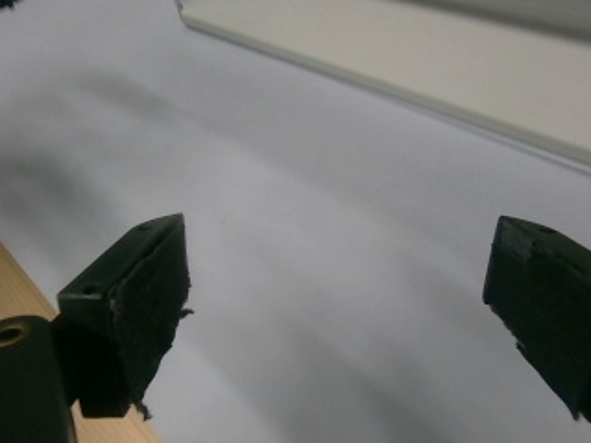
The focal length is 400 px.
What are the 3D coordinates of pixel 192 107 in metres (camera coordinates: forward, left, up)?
(0.283, 0.072, 0.080)

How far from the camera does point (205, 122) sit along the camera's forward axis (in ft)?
0.894

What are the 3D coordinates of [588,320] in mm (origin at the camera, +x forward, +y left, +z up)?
(66, -49, -16)

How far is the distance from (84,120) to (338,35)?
0.646 feet

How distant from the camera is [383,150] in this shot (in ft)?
0.759

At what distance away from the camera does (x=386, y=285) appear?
185 mm

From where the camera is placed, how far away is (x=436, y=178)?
0.701ft

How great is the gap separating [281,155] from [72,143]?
156 mm

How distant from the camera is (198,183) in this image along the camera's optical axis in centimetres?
24.1

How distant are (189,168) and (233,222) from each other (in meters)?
0.055

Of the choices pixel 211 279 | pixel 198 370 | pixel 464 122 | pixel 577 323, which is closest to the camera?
pixel 577 323

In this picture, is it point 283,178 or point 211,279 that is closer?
point 211,279

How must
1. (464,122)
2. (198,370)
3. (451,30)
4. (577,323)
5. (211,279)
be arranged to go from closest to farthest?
(577,323) → (198,370) → (211,279) → (464,122) → (451,30)

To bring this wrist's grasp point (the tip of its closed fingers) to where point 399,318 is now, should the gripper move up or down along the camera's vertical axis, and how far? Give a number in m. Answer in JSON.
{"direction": "down", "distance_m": 0.034}

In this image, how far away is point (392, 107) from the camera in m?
0.249

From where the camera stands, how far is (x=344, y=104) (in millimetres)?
259

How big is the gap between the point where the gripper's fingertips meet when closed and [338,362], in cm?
7.7

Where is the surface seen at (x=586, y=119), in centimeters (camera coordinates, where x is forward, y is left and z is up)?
(20.2, -14.8, 5.2)

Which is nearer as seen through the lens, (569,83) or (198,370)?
(198,370)

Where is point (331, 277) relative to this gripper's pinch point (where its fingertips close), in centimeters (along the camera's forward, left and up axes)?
(7.9, -0.8, -1.8)

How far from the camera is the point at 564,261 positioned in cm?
7.2

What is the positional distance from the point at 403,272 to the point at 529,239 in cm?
11.0

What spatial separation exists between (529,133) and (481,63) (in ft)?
0.197

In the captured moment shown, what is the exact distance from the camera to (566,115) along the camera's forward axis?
205mm

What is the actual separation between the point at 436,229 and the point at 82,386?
0.558 ft

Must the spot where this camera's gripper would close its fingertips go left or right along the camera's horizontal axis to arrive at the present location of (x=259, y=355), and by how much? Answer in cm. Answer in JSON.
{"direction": "left", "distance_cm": 2.5}
